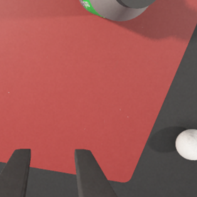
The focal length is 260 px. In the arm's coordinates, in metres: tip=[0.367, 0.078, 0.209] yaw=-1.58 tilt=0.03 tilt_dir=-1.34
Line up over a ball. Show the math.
Ball: at (192, 144)
Going straight down, the gripper lands at: (49, 47)
Offset right in the picture: about 0.177 m
Offset up in the picture: about -0.108 m
Picture right, in the arm's axes = (cos(yaw), sin(yaw)) = (cos(-1.58), sin(-1.58)) = (-0.009, -1.000)
Picture up, in the arm's axes = (-sin(yaw), cos(yaw)) = (1.000, -0.009)
Move = offset right * picture right + offset up * picture up = 0.177 * (-0.009, -1.000) + (-0.108) * (1.000, -0.009) = (-0.110, -0.176) m
Target = tip + move = (0.367, 0.078) + (-0.110, -0.176) = (0.257, -0.098) m
Length of the move = sqrt((-0.110)^2 + (-0.176)^2) = 0.208 m
Already lined up (within 0.02 m)? 0.208 >= 0.02, so no
